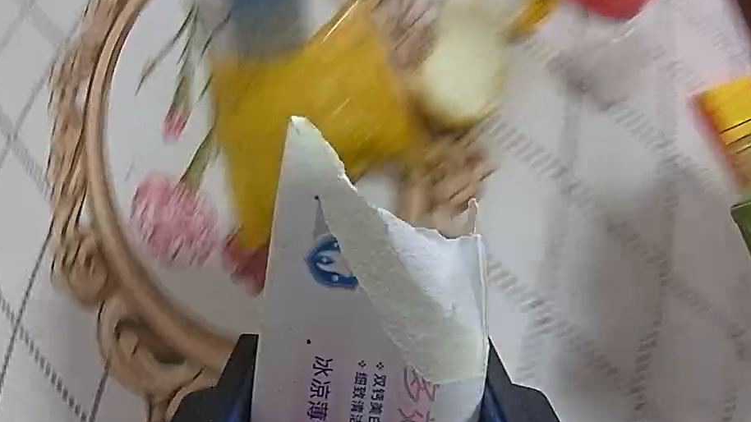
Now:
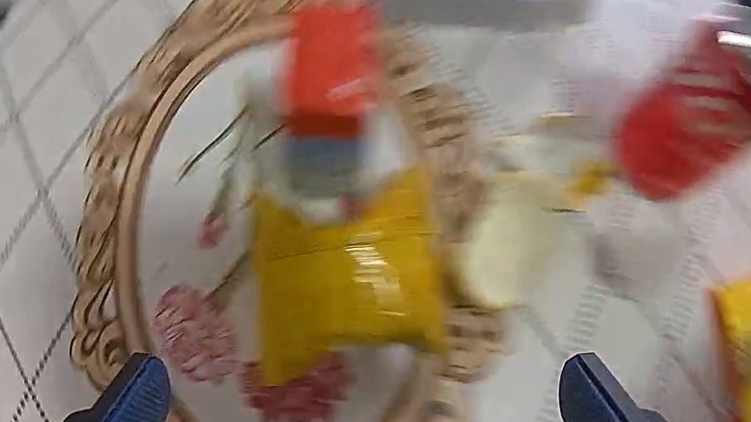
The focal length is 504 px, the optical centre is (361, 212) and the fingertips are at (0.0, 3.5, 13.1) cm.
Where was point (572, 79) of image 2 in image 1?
out of view
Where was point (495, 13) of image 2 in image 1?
out of view
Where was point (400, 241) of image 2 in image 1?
[353, 63]
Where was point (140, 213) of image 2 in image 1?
[104, 125]
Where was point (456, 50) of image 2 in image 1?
out of view
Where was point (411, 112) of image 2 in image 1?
out of view
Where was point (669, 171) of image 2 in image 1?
out of view
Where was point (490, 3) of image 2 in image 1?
out of view
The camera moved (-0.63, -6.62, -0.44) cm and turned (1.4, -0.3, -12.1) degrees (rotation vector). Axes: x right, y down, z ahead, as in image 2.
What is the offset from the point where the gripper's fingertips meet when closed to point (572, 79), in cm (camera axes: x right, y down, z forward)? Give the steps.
In image 1: out of view, so can't triangulate
Depth by eye ≈ 28.6 cm
Right of the camera ≈ 13.1 cm
Down from the camera ≈ -8.3 cm
Offset = (right, down, depth) − fingertips = (13.1, -8.3, 28.6) − (0.0, 3.5, 13.1) = (13.1, -11.8, 15.5) cm
Between the fingers? no
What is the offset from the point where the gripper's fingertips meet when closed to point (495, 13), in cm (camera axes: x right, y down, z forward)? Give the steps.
In image 1: out of view, so can't triangulate
Depth by eye ≈ 26.1 cm
Right of the camera ≈ 7.5 cm
Down from the camera ≈ -11.2 cm
Offset = (right, down, depth) − fingertips = (7.5, -11.2, 26.1) − (0.0, 3.5, 13.1) = (7.5, -14.7, 13.0) cm
Between the fingers? no
